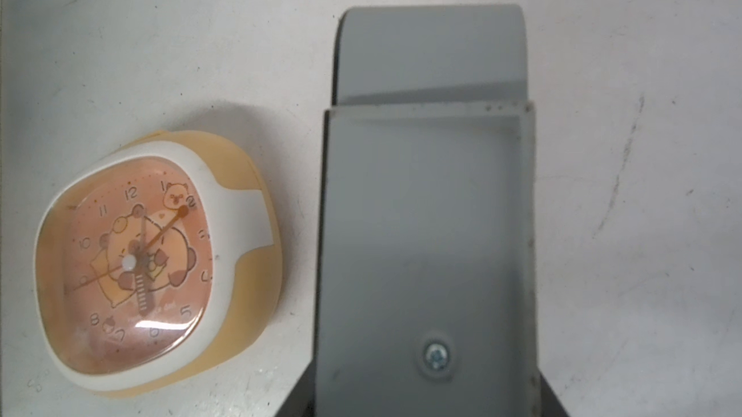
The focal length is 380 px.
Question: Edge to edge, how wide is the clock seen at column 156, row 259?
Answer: 9.6 cm

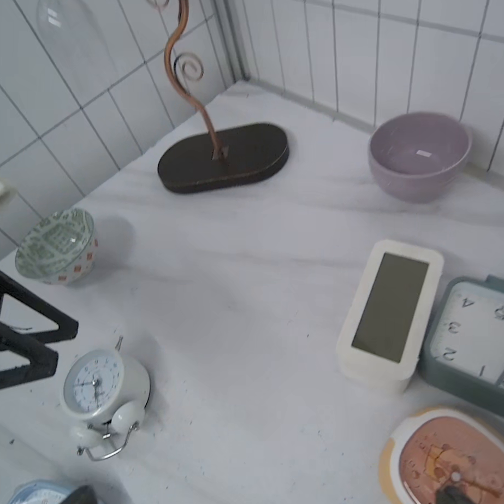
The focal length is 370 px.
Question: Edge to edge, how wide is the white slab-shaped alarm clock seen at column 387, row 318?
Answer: 7.1 cm

